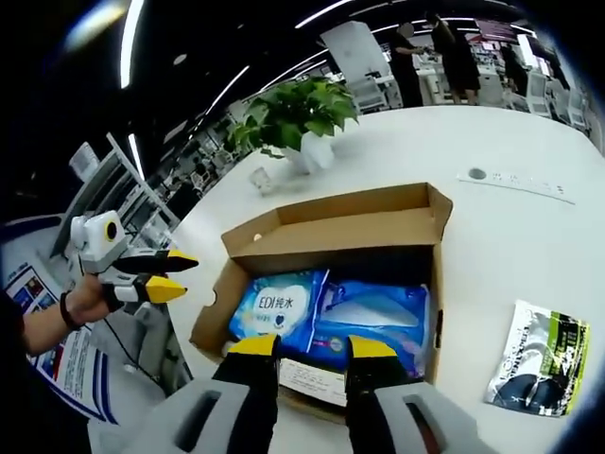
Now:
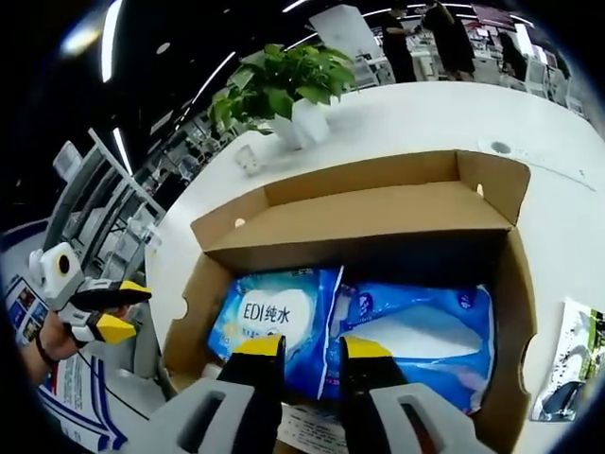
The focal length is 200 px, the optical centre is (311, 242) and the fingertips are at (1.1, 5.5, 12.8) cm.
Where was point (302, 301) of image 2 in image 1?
[301, 293]
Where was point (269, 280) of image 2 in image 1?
[279, 279]
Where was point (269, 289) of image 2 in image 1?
[279, 286]
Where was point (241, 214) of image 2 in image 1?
[259, 230]
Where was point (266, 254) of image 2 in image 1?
[277, 261]
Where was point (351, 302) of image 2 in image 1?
[334, 294]
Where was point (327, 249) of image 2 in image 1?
[321, 257]
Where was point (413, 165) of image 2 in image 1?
[393, 195]
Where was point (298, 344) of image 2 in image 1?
[296, 322]
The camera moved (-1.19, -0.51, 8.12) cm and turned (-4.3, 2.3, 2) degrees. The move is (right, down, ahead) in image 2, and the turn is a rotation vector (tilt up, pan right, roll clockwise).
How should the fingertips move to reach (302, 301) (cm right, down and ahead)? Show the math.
Same point in image 1: (301, 293)
Lens distortion: small
Corrected for the turn = (301, 293) rotated by (4.3, -2.3, -2) degrees = (295, 278)
Disparity in y = 278 - 301 = -23 px
Pixels from centre = 278 - 242 = 36 px
Depth = (focal length * move down - pixels from centre * move ahead) / disparity = (200 * (-0.51) - 36 * 8.12) / (-23) = (-102 - 292.32) / (-23) = -394.32 / (-23) = 17.1 cm
Right of the camera: about -0.8 cm
Down from the camera: about 5.2 cm
From the fingertips = (right, down, depth) - fingertips = (-0.8, 5.2, 17.1) - (1.1, 5.5, 12.8) = (-1.9, -0.3, 4.3) cm
Between the fingers? no
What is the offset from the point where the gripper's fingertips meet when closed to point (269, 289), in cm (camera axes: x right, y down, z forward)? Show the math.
Same point in image 1: (279, 286)
Lens distortion: small
Corrected for the turn = (279, 286) rotated by (4.3, -2.3, -2) degrees = (272, 272)
Disparity in y = 272 - 289 = -17 px
Pixels from centre = 272 - 242 = 30 px
Depth = (focal length * move down - pixels from centre * move ahead) / disparity = (200 * (-0.51) - 30 * 8.12) / (-17) = (-102 - 243.6) / (-17) = -345.6 / (-17) = 20.3 cm
Right of the camera: about -4.4 cm
Down from the camera: about 5.0 cm
From the fingertips = (right, down, depth) - fingertips = (-4.4, 5.0, 20.3) - (1.1, 5.5, 12.8) = (-5.5, -0.5, 7.5) cm
Between the fingers? no
